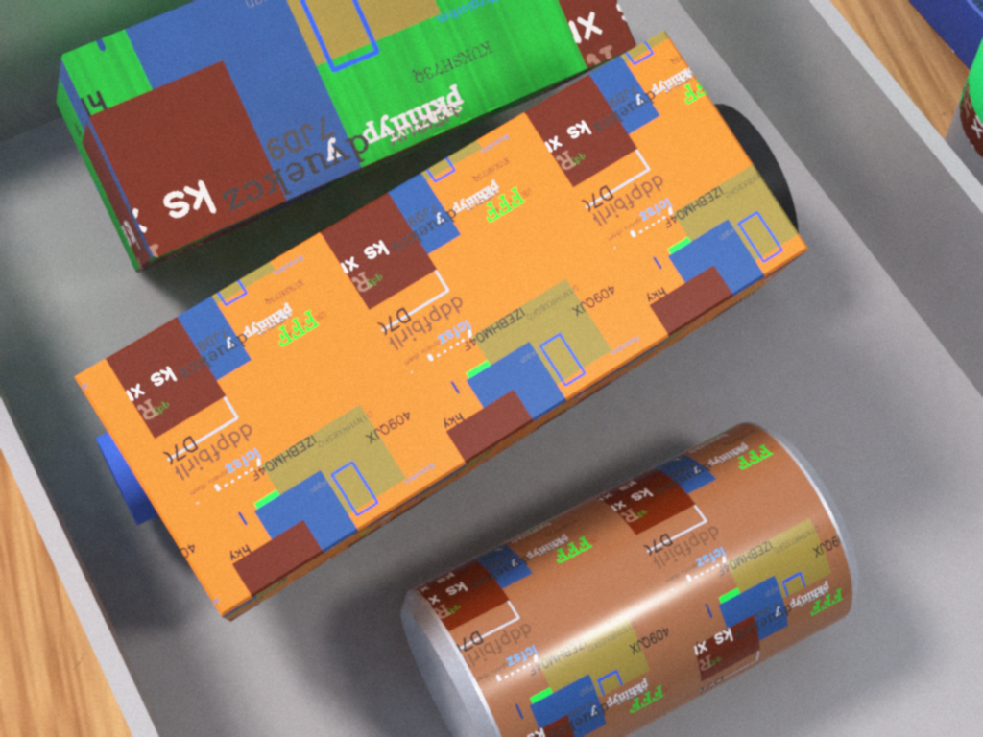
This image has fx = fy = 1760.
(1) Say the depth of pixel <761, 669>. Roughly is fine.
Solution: 55 centimeters
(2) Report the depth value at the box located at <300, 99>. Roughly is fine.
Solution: 54 centimeters
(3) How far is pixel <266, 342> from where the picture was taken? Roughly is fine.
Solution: 46 centimeters
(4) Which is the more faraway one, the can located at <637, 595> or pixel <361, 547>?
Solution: pixel <361, 547>
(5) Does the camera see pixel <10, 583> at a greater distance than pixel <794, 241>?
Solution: yes
